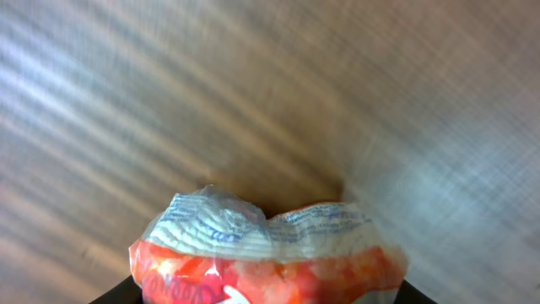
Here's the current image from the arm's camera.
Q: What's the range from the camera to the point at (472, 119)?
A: 7.8 cm.
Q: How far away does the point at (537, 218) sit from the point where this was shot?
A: 8.7 cm.
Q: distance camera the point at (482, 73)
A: 7.4 cm.
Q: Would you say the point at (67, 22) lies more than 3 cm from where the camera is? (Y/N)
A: Y.
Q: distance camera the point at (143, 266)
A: 6.6 cm.
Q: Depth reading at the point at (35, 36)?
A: 7.9 cm.
